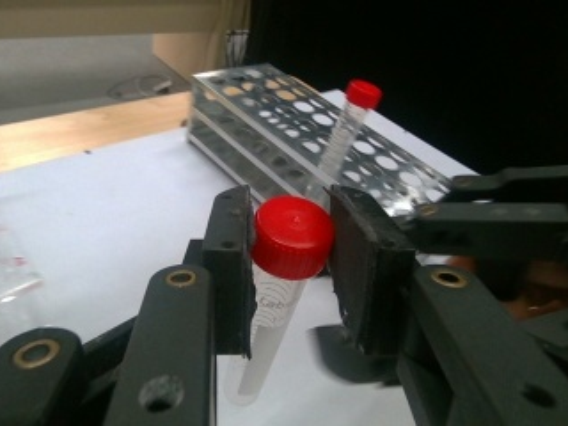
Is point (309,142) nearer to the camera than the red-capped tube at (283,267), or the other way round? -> the red-capped tube at (283,267)
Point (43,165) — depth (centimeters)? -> ~31.1 cm
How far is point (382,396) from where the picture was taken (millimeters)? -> ~247 mm
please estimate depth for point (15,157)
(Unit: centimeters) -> ~33.8 cm
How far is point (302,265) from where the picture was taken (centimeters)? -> ~10.0 cm
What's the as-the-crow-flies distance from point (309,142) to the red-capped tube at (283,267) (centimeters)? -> ~22.5 cm
